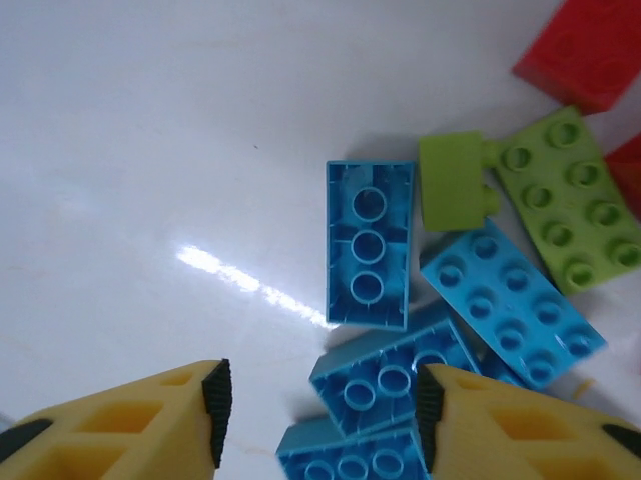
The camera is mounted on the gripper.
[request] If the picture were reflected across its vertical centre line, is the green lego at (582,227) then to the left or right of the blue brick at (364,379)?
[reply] Left
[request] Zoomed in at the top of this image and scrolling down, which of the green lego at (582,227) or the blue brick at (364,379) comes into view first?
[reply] The green lego
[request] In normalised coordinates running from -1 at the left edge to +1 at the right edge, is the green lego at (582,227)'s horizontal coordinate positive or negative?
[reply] Positive
